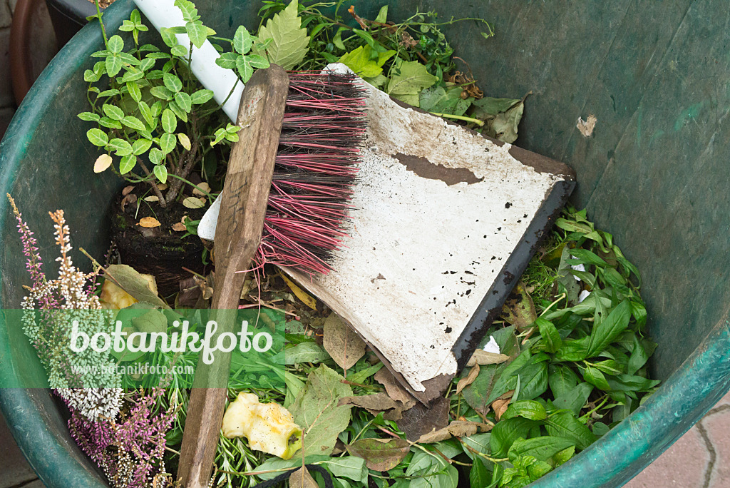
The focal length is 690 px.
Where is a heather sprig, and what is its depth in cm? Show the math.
Pixel: (58, 322)
Edge pixels: (9, 195), (95, 419)
Span in pixels = sqrt((95 - 9)^2 + (419 - 195)^2) = 240 px
True span ≈ 16.2 cm
Depth = focal length * true span / span in pixels = 690 * 16.2 / 240 = 46.6 cm
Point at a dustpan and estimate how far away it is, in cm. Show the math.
Pixel: (432, 240)
Edge pixels: (388, 368), (473, 131)
Span in pixels = sqrt((473 - 388)^2 + (368 - 131)^2) = 252 px
True span ≈ 22.3 cm
Depth = focal length * true span / span in pixels = 690 * 22.3 / 252 = 61.1 cm
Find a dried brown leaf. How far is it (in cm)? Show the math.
Pixel: (454, 431)
Edge pixels: (416, 441), (490, 425)
Span in pixels = sqrt((490 - 416)^2 + (441 - 425)^2) = 76 px
True span ≈ 5.9 cm
Depth = focal length * true span / span in pixels = 690 * 5.9 / 76 = 53.6 cm
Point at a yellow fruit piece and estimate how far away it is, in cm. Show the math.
Pixel: (263, 426)
Edge pixels: (228, 408), (301, 446)
Span in pixels = sqrt((301 - 228)^2 + (446 - 408)^2) = 82 px
True span ≈ 6.3 cm
Depth = focal length * true span / span in pixels = 690 * 6.3 / 82 = 53.0 cm
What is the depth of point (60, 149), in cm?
50.9
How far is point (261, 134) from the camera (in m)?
0.54
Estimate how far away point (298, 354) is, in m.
0.57
